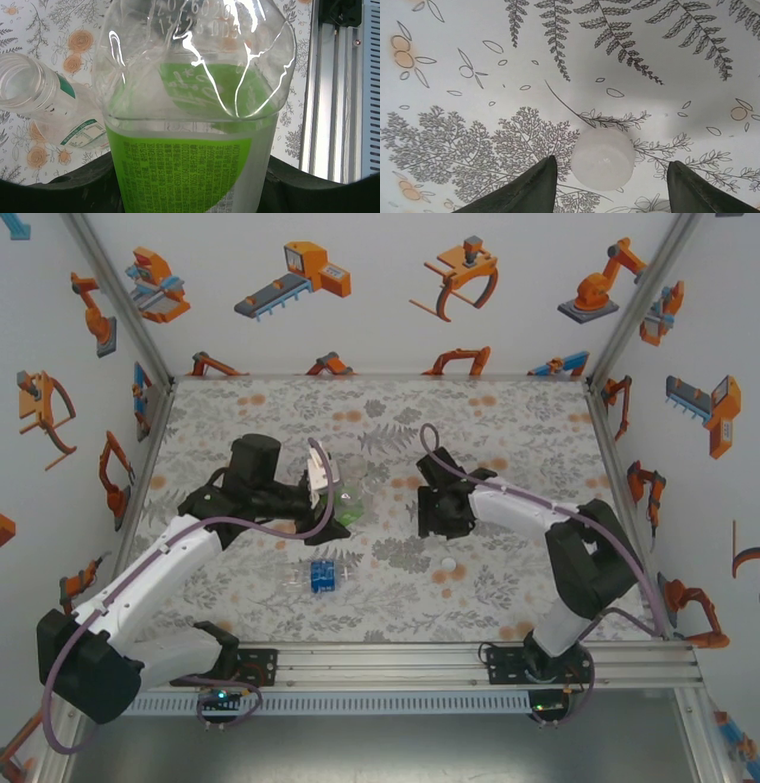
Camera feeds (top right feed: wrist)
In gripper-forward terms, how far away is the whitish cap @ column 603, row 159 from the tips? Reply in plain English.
About 5 millimeters along the axis.
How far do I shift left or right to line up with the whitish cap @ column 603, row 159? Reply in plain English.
4 millimeters left to line up with the whitish cap @ column 603, row 159.
